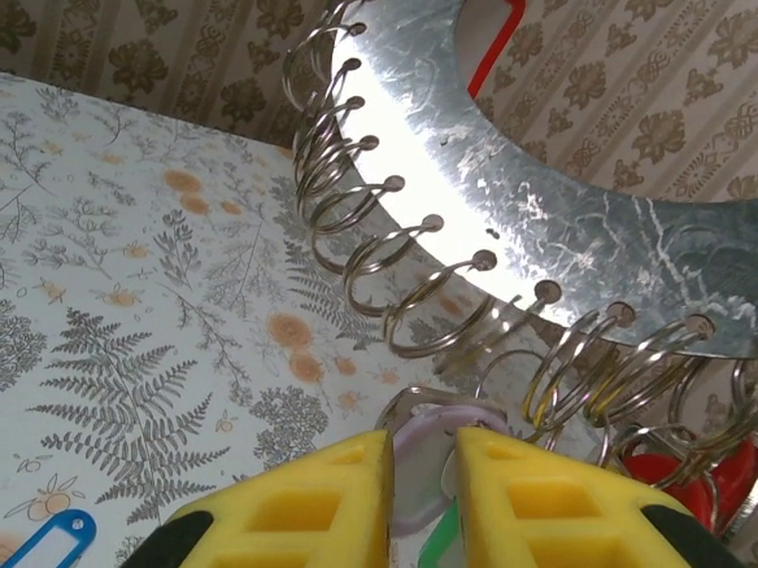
- viewer distance to the blue-tagged key at (52, 545) (inches): 9.3
- the blue-tagged key at (52, 545) alignment move from the tool axis (inches): left 6.8, down 5.9
